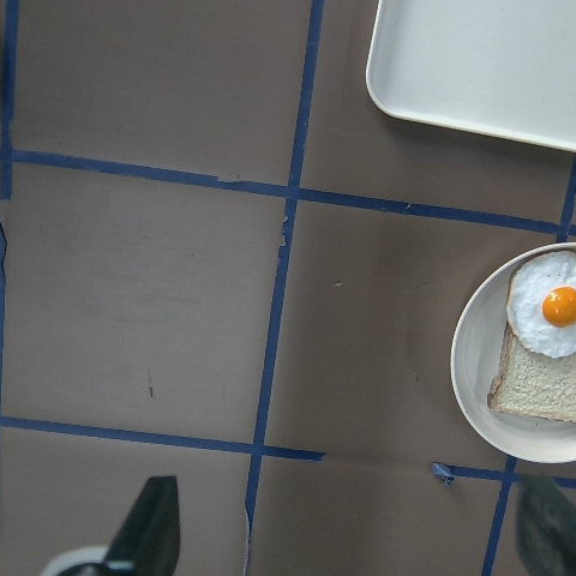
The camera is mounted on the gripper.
**Question:** gripper needs to avoid the bread — move left or right? Format: JSON
**Answer:** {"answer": "left"}

**Question:** the move from the bread located at (569, 389) to the egg located at (558, 303) in camera left/right, up/down, forward/back? Report lengths in mm. Positive means left and down and forward. Format: JSON
**Answer:** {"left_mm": 24, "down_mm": -78, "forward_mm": -31}

